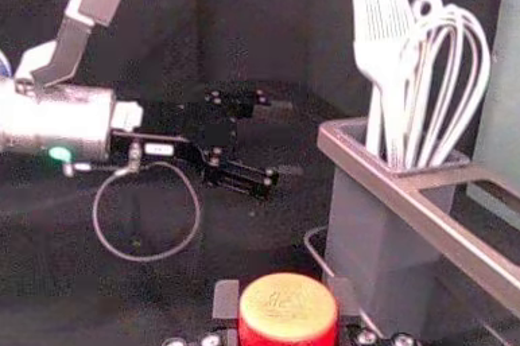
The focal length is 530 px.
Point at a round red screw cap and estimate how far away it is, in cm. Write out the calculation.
Pixel: (287, 334)
Endpoints: (239, 334), (337, 334)
Size in pixels = 337 - 239 = 98 px
Actual size ≈ 2.4 cm
Distance from the camera = focal length * actual size / size in pixels = 530 * 2.4 / 98 = 13.0 cm
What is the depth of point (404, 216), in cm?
24.5
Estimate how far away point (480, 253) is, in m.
0.206
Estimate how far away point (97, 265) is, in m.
0.425
